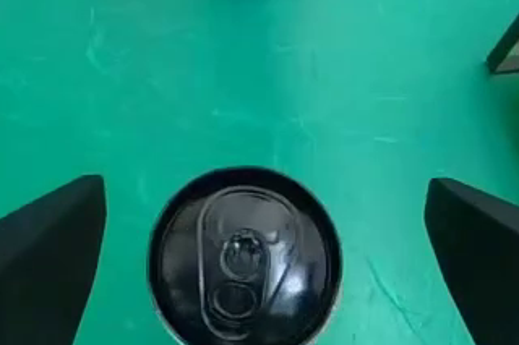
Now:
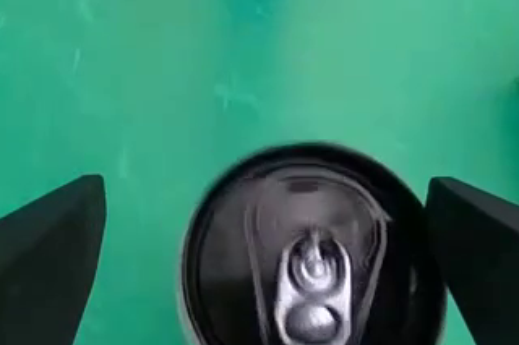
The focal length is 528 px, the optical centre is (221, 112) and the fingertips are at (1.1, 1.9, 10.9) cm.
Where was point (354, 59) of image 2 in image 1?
[332, 68]
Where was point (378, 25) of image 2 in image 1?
[350, 34]
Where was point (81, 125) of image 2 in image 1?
[102, 160]
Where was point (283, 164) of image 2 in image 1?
[222, 185]
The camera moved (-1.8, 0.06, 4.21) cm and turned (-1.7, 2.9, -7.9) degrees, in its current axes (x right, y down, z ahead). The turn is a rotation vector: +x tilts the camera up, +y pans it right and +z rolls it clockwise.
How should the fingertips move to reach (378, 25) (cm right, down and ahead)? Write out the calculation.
In image 1: (350, 34)
Lens distortion: small
Corrected for the turn = (350, 34) rotated by (1.7, -2.9, 7.9) degrees = (333, 36)
Shift in x = 333 - 378 = -45 px
Pixels from centre = 333 - 221 = 112 px
Depth = (focal length · move right - pixels from centre · move ahead) / shift = (528 · (-1.8) - 112 · 4.21) / (-45) = (-950.4 - 471.52) / (-45) = -1421.92 / (-45) = 31.6 cm
Right of the camera = (x - centre x) · depth / focal length = (378 - 221) · 31.6 / 528 = 9.4 cm
Down from the camera = (y - centre y) · depth / focal length = (25 - 112) · 31.6 / 528 = -5.2 cm
From the fingertips = (right, down, depth) - fingertips = (9.4, -5.2, 31.6) - (1.1, 1.9, 10.9) = (8.3, -7.1, 20.7) cm
Would closing now pinch that exact spot? no
